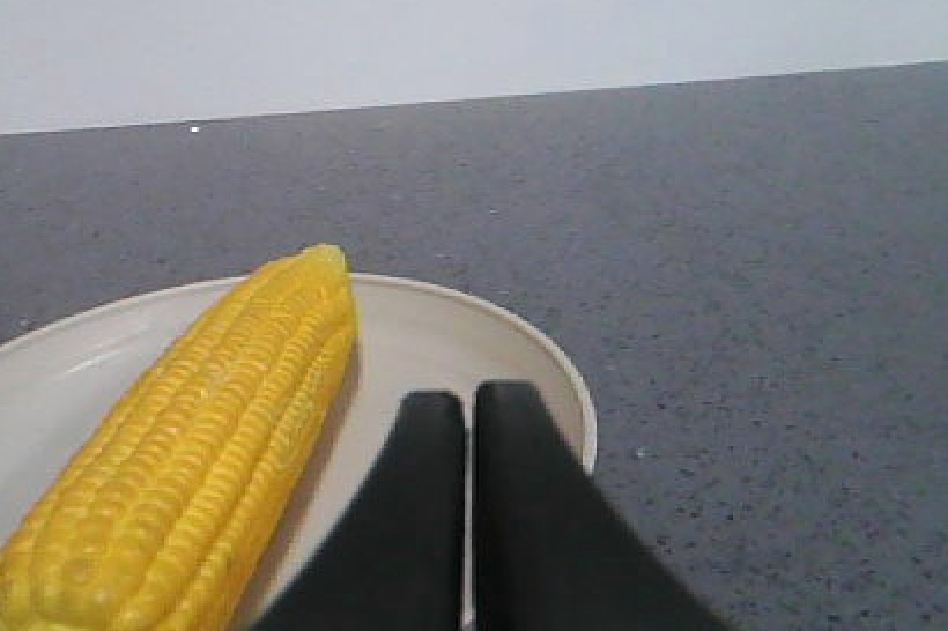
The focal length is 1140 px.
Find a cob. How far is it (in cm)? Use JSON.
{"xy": [112, 592], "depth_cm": 22.2}
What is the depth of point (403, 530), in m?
0.087
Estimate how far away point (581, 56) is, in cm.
68.0
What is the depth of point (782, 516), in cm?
29.6
